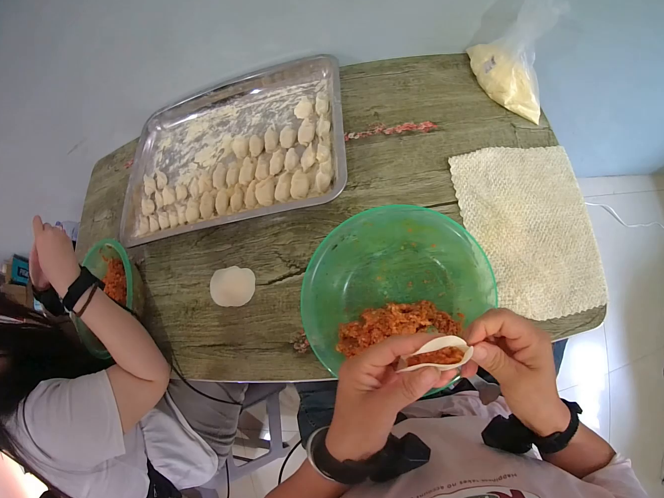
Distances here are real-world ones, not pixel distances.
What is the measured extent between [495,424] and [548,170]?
0.409 meters

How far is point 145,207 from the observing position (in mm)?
564

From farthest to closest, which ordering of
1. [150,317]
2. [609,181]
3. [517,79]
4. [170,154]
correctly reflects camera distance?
[609,181], [170,154], [150,317], [517,79]

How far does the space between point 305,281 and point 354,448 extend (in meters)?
0.213

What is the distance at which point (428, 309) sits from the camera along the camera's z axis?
15.42 inches

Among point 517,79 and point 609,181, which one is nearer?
point 517,79

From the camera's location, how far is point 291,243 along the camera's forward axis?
48.5 cm

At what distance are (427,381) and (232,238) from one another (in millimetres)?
409

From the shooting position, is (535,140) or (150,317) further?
(150,317)

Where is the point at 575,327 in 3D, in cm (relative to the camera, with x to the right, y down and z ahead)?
(35.9, 12.0, 34.0)

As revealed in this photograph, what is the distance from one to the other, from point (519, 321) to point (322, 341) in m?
0.236

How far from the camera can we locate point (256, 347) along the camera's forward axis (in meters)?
0.458

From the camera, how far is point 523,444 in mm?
222

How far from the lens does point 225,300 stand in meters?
0.486

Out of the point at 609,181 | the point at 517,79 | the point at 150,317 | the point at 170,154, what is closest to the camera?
the point at 517,79

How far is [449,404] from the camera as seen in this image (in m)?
0.395

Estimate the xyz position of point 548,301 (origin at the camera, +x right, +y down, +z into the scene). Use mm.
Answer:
(309, 77, 358)

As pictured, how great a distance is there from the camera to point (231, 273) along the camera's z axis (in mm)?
491

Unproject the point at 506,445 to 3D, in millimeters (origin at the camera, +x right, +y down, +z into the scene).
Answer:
(171, 206, 229)

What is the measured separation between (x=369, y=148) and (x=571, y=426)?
490mm

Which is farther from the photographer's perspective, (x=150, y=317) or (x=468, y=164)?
(x=150, y=317)

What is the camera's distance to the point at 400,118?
50.2 centimetres

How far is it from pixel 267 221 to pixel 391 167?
0.223m
